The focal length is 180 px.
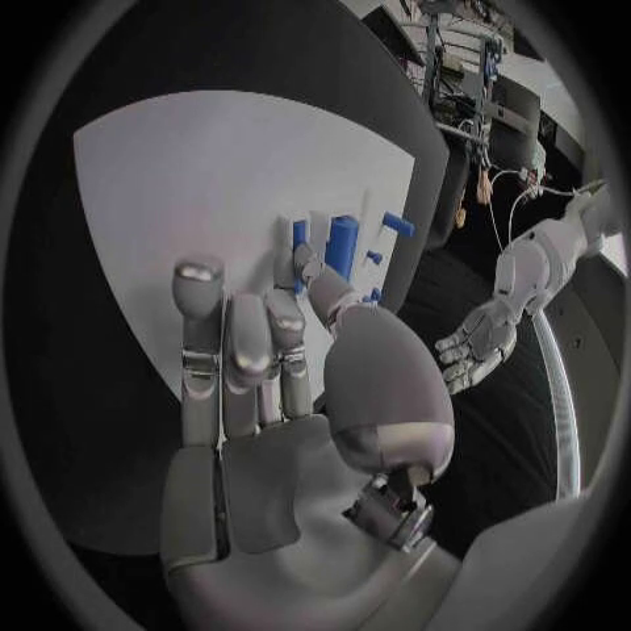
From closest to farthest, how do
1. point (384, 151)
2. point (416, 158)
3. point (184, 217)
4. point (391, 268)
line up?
point (184, 217), point (384, 151), point (416, 158), point (391, 268)

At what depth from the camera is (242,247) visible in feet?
0.359

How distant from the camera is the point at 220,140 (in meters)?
0.069

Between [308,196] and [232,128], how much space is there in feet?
0.232

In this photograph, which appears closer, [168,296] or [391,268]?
[168,296]

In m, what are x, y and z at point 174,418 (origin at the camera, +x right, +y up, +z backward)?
(-0.123, -0.076, -0.122)

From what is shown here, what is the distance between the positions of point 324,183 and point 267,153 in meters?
0.057

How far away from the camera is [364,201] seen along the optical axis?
180 mm

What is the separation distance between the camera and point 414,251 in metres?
0.516

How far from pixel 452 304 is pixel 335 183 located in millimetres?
1848

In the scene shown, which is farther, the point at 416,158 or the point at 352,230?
the point at 416,158

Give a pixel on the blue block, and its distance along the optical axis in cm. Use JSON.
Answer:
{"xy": [342, 242], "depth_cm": 13.6}

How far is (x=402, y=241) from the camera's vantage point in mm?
364

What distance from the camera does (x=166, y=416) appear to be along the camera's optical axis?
11.5cm

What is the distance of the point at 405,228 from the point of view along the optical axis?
0.661 feet

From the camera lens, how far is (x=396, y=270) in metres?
0.420

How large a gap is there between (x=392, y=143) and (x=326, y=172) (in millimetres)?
128

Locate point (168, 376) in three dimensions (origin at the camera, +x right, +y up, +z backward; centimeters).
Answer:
(-10.4, -3.6, -10.3)
